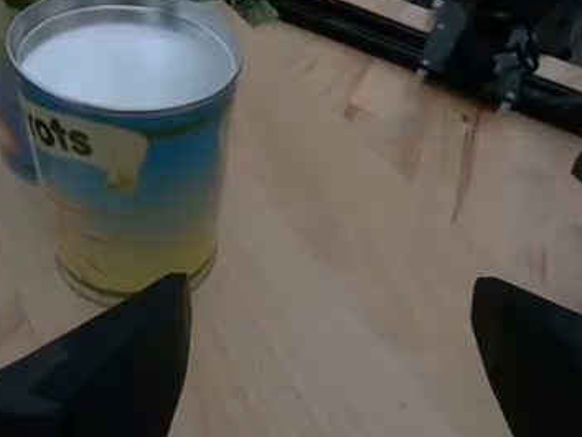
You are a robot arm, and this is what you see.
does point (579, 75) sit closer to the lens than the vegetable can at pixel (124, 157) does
No.
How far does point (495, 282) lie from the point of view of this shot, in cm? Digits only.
10.2
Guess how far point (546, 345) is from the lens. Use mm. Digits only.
82
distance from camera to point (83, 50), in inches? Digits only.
6.3
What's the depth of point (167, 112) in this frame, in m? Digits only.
0.151
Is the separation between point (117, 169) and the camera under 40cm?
Yes.
